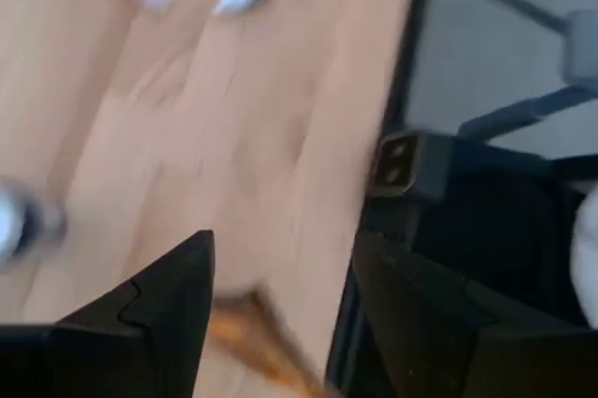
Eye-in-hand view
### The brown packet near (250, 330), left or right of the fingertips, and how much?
For the brown packet near (250, 330): 1.1 centimeters to the left.

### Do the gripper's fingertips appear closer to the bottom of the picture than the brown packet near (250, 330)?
No.

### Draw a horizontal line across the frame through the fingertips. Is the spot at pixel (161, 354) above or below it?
The spot at pixel (161, 354) appears below the fingertips in the frame.

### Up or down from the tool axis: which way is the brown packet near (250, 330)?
For pointing at the brown packet near (250, 330), the required vertical shift in the gripper's own frame is down.

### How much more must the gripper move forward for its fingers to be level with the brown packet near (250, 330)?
11.3 centimeters ahead.

